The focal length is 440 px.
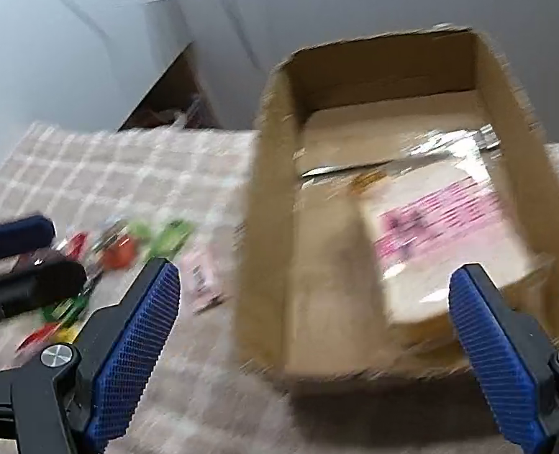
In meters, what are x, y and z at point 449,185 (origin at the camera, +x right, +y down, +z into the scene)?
(0.094, -0.021, 0.233)

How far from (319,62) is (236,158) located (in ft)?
0.344

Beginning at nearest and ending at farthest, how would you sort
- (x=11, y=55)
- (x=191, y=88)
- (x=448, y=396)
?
(x=448, y=396), (x=11, y=55), (x=191, y=88)

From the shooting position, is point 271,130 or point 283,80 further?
point 283,80

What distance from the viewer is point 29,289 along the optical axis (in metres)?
0.121

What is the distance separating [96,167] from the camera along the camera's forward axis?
414 mm

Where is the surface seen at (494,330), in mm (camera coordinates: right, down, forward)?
(45, 24, 86)

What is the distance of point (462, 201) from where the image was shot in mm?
224

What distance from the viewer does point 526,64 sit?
23.17 inches

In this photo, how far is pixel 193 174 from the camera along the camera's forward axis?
0.368 meters

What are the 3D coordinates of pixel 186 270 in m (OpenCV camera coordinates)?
(-0.065, 0.032, 0.309)

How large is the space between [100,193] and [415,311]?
302mm

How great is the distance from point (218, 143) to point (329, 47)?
0.424ft

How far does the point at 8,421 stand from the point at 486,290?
0.106 metres

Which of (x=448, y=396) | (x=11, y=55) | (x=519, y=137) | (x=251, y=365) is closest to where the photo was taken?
(x=251, y=365)

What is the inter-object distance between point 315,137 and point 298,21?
43.3 cm

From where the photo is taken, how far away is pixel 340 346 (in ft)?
0.795

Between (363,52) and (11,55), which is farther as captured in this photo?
(11,55)

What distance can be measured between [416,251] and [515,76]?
1.836 ft

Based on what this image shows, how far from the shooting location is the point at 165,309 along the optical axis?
0.111 m

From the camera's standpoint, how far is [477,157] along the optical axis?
0.240 metres

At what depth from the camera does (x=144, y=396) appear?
0.848 feet

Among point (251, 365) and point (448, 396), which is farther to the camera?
point (448, 396)
